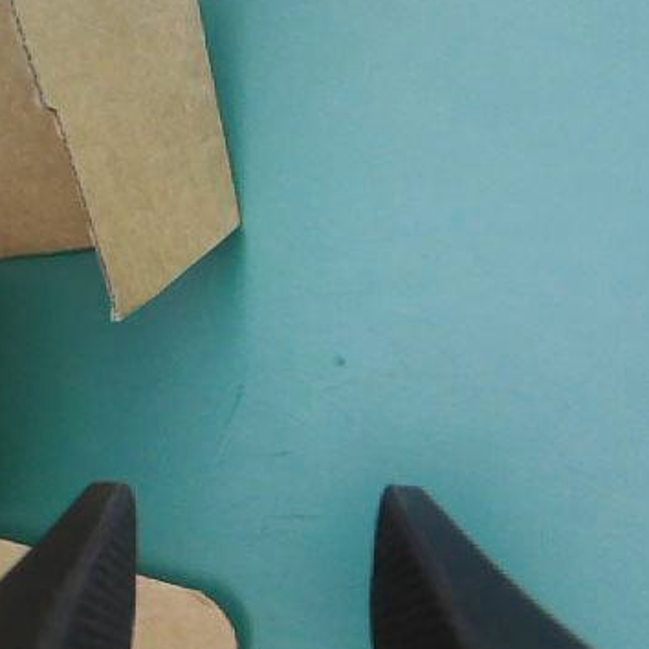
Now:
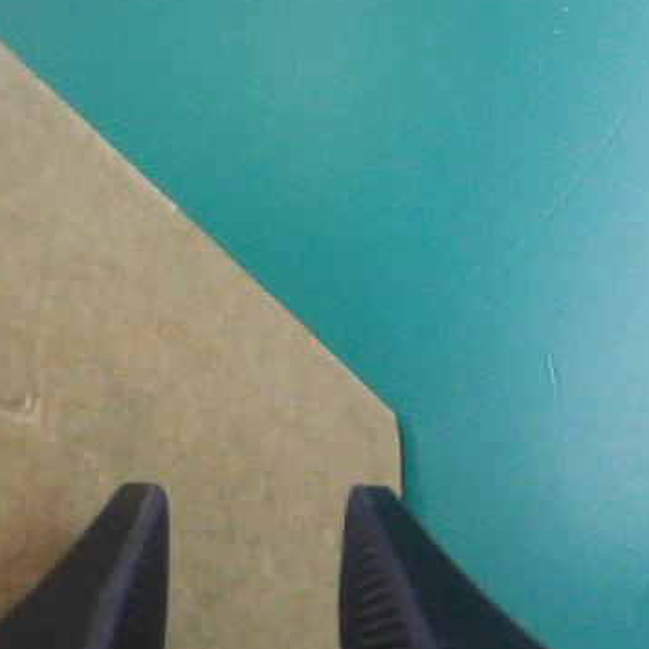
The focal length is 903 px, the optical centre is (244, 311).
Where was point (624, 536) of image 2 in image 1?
[217, 382]
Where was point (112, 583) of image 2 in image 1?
on the gripper
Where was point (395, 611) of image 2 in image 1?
on the gripper
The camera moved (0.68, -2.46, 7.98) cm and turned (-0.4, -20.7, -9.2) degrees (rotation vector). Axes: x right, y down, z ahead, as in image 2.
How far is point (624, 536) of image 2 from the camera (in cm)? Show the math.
Match in image 1: (217, 382)
Lens distortion: small
Corrected for the turn = (217, 382) rotated by (0.4, 20.7, 9.2) degrees = (542, 401)
Disparity in y = 401 - 536 = -135 px
Pixels from centre = 401 - 311 = 90 px
Depth = (focal length * move down - pixels from centre * move ahead) / disparity = (903 * (-2.46) - 90 * 7.98) / (-135) = (-2221.38 - 718.2) / (-135) = -2939.58 / (-135) = 21.8 cm
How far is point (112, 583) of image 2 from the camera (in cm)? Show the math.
Match in image 1: it moves with the camera, so can't triangulate
Depth by eye ~ 9.1 cm
